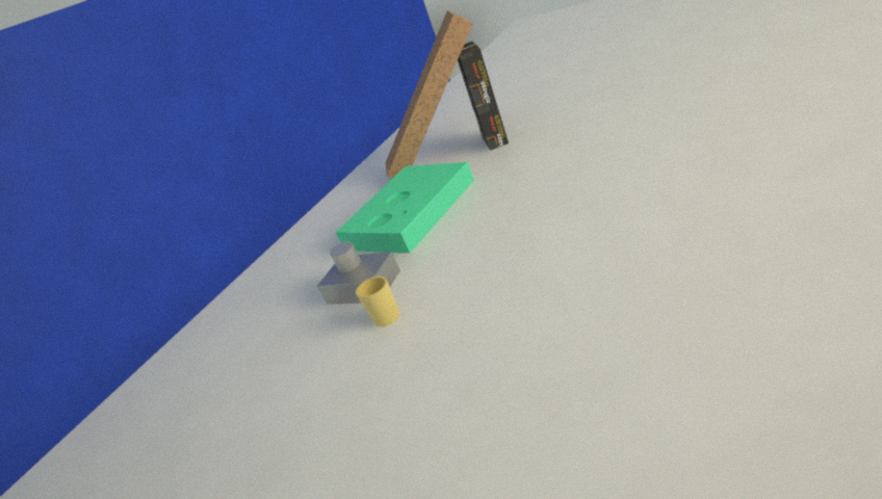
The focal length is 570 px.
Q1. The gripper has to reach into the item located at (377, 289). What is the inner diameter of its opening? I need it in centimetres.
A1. 3.0

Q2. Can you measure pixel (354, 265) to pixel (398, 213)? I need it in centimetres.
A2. 11.0

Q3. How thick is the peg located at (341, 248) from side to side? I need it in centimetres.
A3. 2.8

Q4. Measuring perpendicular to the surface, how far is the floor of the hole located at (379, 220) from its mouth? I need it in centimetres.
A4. 0.4

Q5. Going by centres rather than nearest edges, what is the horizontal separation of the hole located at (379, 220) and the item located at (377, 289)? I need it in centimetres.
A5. 16.9

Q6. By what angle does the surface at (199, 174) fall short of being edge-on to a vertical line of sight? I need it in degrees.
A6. 0

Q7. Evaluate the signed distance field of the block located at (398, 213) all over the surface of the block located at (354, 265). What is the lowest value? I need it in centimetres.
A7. 3.4

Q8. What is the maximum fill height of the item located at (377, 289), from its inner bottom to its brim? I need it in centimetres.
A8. 3.8

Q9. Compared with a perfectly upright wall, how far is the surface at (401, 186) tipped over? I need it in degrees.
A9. 89

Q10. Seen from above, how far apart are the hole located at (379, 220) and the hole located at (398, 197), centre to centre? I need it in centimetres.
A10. 5.6

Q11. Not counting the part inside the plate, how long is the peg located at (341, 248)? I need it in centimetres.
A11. 2.3

